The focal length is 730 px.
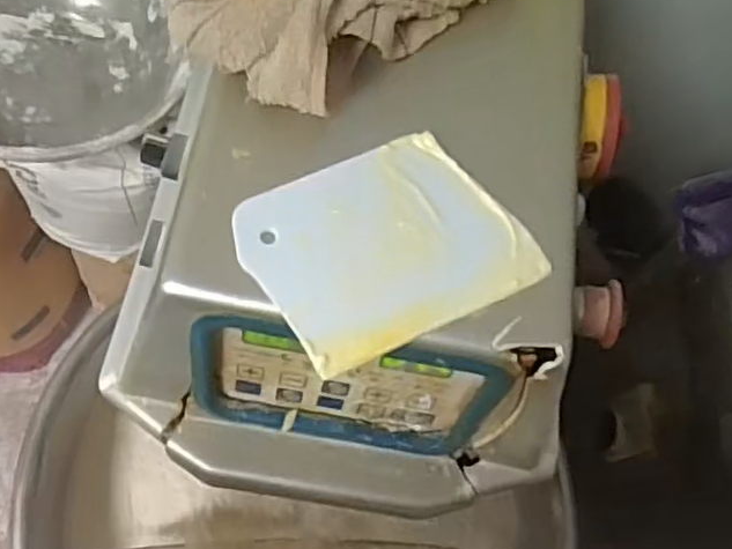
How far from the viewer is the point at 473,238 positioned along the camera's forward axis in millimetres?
374

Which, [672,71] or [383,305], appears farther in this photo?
[672,71]

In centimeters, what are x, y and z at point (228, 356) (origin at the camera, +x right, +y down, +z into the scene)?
(-7.9, 4.7, 40.6)

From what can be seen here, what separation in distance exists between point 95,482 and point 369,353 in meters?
0.458

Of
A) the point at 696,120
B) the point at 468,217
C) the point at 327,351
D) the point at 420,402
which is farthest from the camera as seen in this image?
the point at 696,120

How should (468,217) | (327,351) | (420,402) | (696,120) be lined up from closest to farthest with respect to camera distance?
(327,351)
(468,217)
(420,402)
(696,120)

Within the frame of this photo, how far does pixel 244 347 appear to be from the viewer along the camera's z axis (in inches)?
15.56

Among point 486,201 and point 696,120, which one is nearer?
point 486,201

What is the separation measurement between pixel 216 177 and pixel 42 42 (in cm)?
40.4

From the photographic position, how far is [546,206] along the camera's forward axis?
40.1 centimetres

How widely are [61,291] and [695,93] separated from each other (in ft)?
3.276

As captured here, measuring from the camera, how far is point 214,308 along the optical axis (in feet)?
1.165

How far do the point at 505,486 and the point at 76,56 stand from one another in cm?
53.7

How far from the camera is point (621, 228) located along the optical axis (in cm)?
122.0

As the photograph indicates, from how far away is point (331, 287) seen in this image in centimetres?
35.9

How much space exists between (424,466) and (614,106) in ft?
0.806

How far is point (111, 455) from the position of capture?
691mm

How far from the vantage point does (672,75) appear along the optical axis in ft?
3.629

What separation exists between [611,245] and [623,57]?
29.4cm

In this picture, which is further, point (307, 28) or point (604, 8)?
point (604, 8)

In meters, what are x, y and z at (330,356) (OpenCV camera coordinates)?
(-0.018, 0.039, 0.343)

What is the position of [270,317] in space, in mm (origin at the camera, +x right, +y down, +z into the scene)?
(-47, 21, 350)

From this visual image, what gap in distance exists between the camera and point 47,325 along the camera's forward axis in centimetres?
113.4
